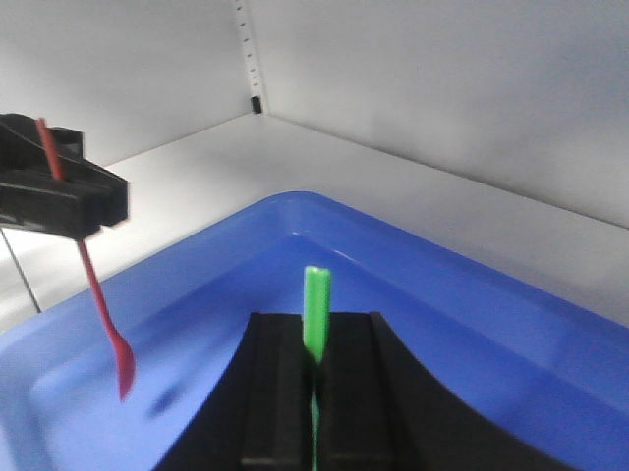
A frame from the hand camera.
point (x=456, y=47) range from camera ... 40.3cm.
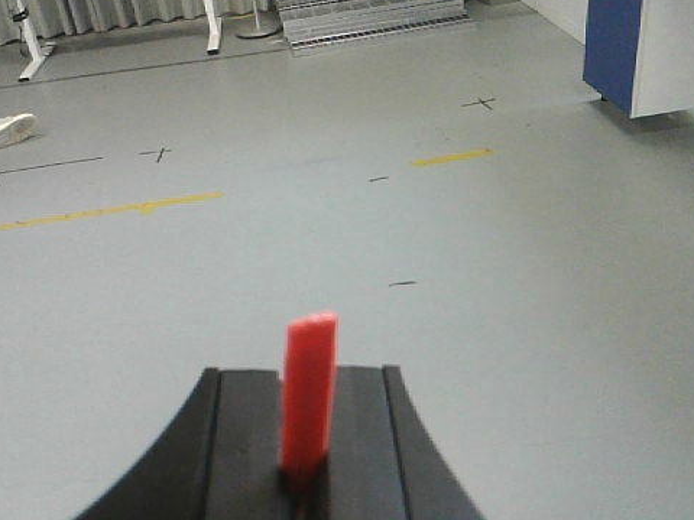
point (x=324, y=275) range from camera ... 192.6cm.
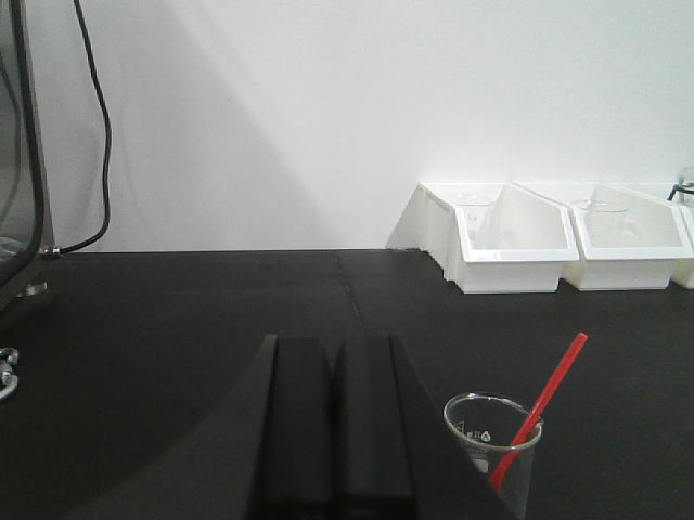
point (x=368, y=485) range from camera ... 7.1cm.
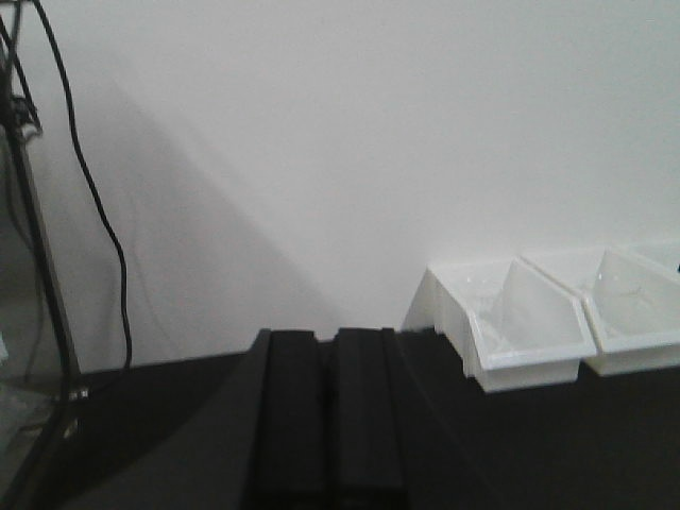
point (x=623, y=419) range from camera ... 63.4cm.
